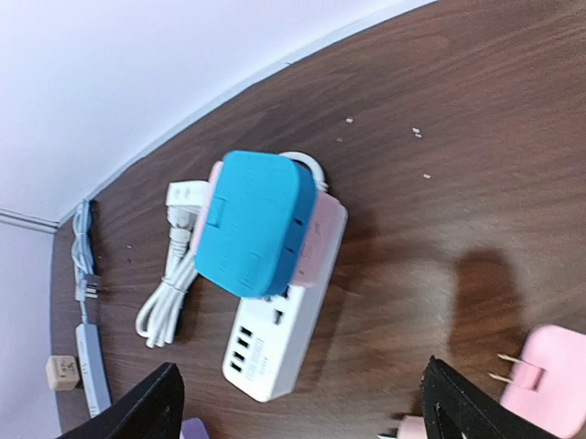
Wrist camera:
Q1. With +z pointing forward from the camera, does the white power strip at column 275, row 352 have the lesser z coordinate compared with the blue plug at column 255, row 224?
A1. no

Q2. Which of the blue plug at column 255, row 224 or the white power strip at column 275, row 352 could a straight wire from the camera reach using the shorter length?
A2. the blue plug

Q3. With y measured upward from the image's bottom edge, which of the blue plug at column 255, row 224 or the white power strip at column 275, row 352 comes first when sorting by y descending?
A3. the blue plug

